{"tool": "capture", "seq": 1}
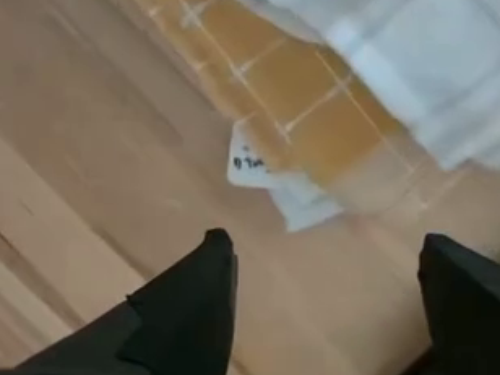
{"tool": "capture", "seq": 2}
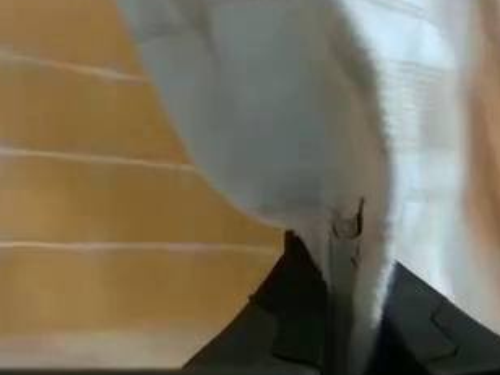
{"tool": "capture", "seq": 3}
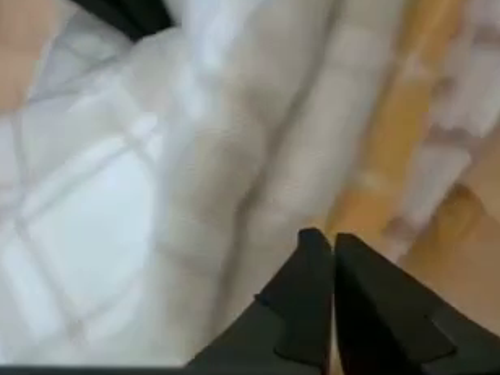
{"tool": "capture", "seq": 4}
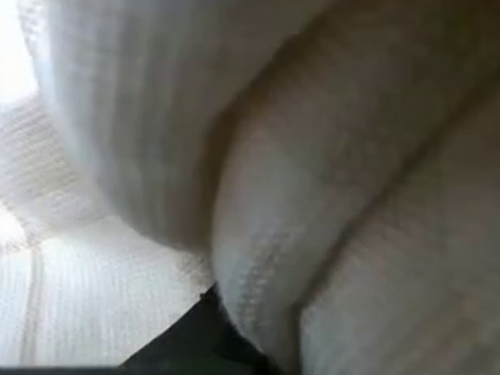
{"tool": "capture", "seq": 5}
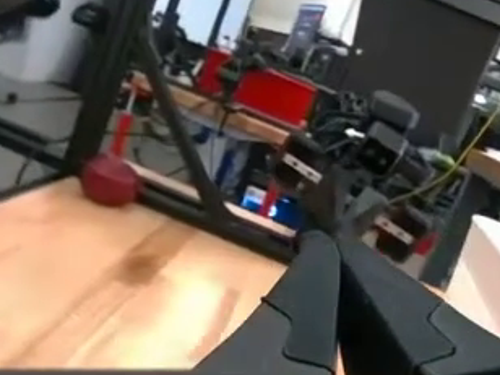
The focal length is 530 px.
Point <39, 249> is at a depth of 19.1 inches.
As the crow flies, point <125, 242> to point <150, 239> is 1.3 inches.
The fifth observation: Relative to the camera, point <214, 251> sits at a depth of 23.9 inches.
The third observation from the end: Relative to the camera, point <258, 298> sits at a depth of 3.0 inches.
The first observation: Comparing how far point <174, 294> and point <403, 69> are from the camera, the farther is point <403, 69>.
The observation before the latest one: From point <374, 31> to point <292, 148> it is 0.6 inches.
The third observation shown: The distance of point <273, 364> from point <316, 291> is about 0.8 inches.
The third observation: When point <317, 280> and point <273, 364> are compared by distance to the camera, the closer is point <273, 364>.
